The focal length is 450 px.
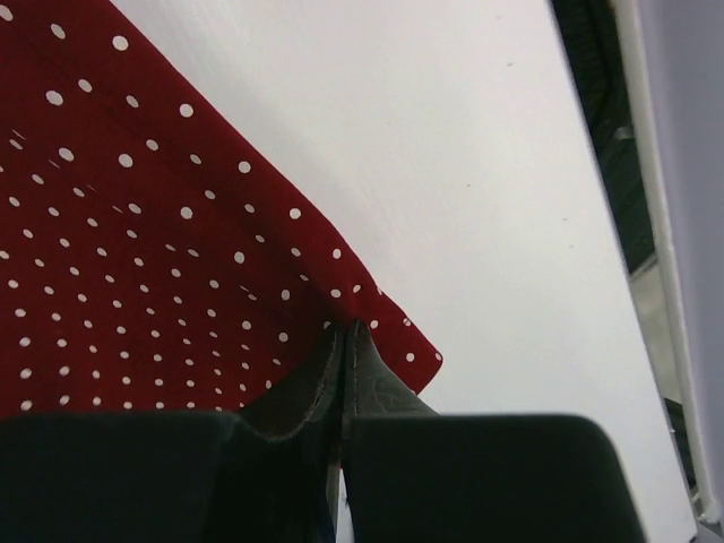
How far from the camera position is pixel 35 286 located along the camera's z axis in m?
0.161

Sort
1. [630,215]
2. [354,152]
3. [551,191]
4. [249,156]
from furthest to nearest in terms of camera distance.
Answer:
[630,215], [551,191], [354,152], [249,156]

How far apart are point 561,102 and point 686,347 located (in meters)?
0.234

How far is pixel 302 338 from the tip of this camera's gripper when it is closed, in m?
0.036

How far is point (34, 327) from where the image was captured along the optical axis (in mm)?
164

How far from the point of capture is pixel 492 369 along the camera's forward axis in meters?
0.276

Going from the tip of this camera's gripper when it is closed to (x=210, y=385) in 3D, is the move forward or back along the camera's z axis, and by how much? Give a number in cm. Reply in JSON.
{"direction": "forward", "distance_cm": 3.8}

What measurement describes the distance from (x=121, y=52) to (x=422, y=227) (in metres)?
0.149

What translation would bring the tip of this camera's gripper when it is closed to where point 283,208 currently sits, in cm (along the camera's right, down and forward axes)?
(-2.4, -4.4, 1.3)

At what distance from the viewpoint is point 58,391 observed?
169 millimetres

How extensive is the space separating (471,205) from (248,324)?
0.137 m

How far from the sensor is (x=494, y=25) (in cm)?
23.7

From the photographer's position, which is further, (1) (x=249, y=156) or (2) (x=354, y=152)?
(2) (x=354, y=152)

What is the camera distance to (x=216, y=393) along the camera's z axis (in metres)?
0.188

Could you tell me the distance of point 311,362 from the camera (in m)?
0.108

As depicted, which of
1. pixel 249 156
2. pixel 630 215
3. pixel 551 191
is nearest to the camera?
pixel 249 156

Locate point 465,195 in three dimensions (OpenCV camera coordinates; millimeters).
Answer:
(54, -44, 246)

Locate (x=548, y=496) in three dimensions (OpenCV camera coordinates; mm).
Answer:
(13, 15, 32)

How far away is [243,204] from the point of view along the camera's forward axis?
0.533ft

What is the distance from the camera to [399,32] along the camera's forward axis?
21.3 cm

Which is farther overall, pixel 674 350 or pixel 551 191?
pixel 674 350

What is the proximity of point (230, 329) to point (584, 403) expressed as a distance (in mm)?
263

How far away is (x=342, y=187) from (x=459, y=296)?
0.306 ft

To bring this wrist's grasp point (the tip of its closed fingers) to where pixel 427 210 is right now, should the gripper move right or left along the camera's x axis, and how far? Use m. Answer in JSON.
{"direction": "right", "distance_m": 0.037}

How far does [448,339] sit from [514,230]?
7.5cm

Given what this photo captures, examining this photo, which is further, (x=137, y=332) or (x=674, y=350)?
(x=674, y=350)

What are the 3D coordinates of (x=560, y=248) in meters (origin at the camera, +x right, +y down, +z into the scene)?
(0.123, -0.018, 0.287)
